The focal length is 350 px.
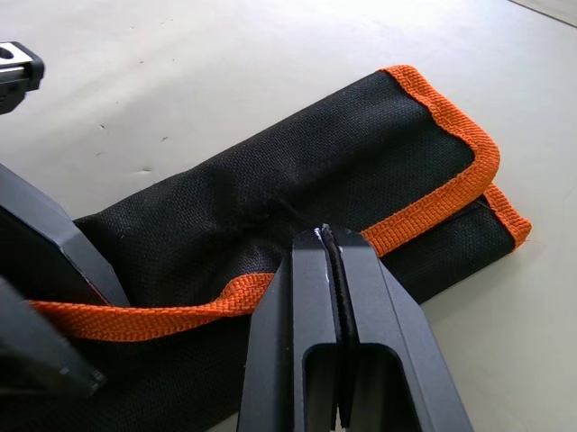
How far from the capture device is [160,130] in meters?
0.16

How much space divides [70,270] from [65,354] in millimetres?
21

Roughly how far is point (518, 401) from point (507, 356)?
0.01 meters

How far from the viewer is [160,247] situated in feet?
0.34

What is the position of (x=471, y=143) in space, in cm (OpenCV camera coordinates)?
(6.4, -2.4, 12.0)

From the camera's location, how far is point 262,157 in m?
0.12

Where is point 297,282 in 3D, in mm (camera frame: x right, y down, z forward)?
(2, 14, 68)

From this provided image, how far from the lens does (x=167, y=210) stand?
0.359 ft

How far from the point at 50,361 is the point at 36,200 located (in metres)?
0.04

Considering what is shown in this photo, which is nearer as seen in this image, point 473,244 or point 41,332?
point 41,332

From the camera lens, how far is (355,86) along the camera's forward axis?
5.33 inches

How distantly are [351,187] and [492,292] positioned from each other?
0.06 m

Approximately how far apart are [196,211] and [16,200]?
46 millimetres

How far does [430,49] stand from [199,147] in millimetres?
124

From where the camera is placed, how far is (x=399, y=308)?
6.5 cm

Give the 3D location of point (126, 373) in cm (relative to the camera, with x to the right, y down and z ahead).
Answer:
(-4.5, 4.5, 9.7)

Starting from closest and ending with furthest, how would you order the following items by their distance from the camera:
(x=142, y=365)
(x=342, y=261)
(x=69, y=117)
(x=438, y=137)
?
(x=342, y=261) → (x=142, y=365) → (x=438, y=137) → (x=69, y=117)

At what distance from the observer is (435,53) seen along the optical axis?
171 millimetres

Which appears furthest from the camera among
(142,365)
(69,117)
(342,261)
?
(69,117)

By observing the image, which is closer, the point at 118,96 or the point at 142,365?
the point at 142,365

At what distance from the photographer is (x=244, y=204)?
0.11 m

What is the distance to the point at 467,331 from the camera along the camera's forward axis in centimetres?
10.3

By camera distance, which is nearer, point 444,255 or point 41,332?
point 41,332
